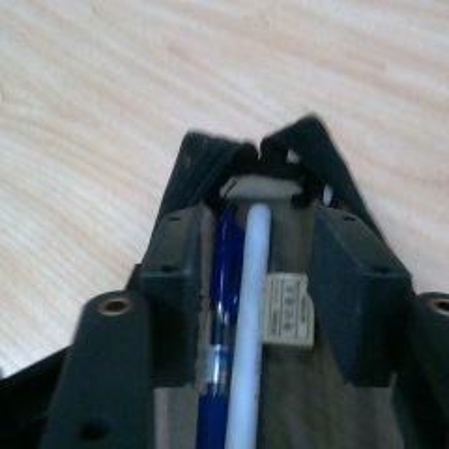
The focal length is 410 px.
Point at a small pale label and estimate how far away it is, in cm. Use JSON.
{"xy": [287, 300], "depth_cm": 19.6}
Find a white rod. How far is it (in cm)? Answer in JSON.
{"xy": [246, 375], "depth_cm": 17.6}
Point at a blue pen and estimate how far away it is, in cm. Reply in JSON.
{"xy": [229, 236], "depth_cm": 20.8}
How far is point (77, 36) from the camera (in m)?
0.323
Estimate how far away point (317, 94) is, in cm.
26.1
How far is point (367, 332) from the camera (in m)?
0.078
